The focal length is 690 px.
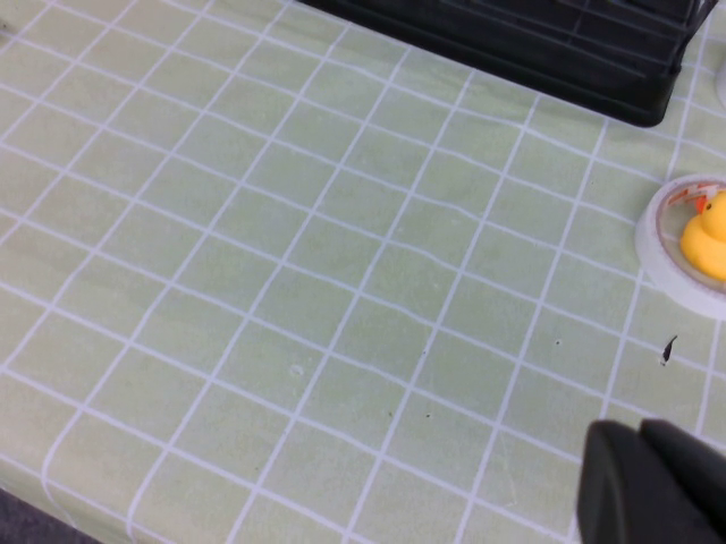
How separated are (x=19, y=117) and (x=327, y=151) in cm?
19.3

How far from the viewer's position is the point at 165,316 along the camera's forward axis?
0.38 meters

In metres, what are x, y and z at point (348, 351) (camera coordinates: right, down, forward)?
(-0.006, 0.035, 0.374)

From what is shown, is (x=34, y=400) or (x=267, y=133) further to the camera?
(x=267, y=133)

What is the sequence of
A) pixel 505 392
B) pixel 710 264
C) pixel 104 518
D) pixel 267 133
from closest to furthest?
pixel 104 518
pixel 505 392
pixel 710 264
pixel 267 133

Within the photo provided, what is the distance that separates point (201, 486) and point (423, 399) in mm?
120

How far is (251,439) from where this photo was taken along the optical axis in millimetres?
346

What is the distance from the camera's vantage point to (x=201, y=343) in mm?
370

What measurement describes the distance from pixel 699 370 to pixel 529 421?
105 millimetres

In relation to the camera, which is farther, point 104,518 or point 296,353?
point 296,353

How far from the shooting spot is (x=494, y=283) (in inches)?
15.88

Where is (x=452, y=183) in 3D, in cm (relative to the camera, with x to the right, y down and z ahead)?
(5.8, -6.7, 43.9)

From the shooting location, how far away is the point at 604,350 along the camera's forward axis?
387 millimetres

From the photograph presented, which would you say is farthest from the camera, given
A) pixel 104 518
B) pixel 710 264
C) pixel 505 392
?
pixel 710 264

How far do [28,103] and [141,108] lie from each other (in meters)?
0.07

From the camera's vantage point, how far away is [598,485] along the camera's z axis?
10.8 cm

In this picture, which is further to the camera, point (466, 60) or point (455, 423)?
point (466, 60)

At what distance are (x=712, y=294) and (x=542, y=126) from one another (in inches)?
6.15

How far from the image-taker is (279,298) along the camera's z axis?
387 millimetres

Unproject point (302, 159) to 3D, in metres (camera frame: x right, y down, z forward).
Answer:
(-0.037, -0.082, 0.439)

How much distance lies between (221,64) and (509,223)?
224 mm

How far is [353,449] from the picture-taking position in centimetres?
34.7

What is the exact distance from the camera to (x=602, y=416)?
367 millimetres
